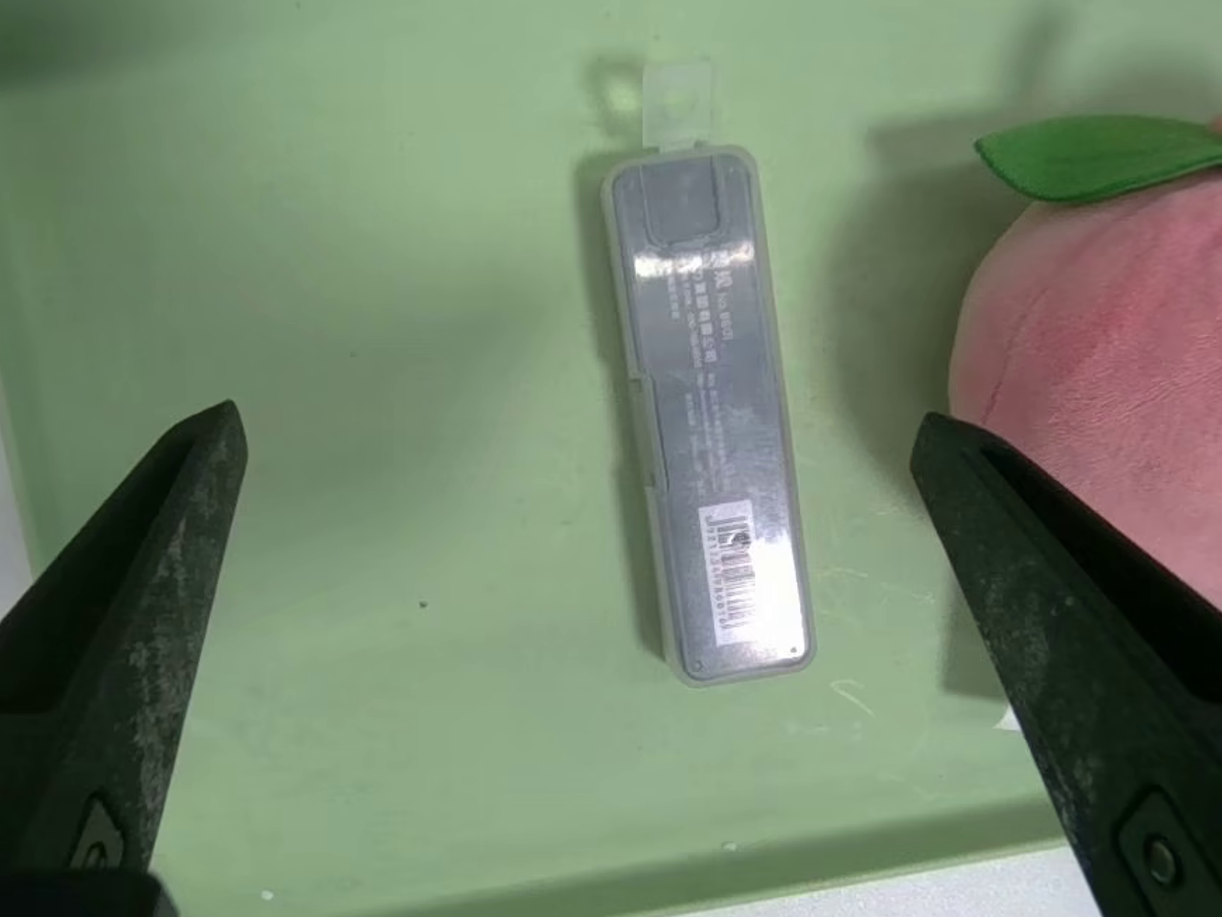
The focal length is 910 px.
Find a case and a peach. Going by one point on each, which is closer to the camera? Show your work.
Case: at (710, 418), depth ≈ 21.2 cm
Peach: at (1183, 374), depth ≈ 15.7 cm
Compare the depths: 15.7 < 21.2
Closer: peach
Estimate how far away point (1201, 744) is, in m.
0.071
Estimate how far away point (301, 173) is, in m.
0.218
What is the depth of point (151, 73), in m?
0.214
